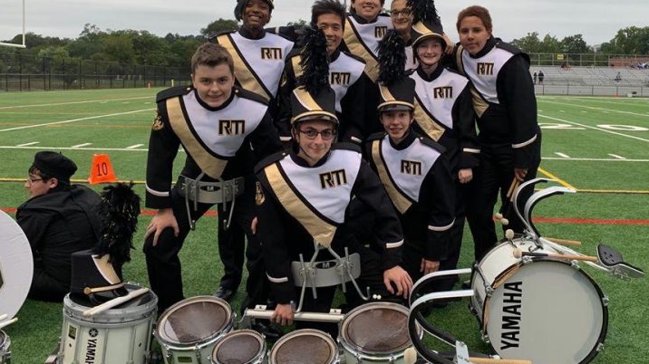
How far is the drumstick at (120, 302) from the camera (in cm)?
294.5
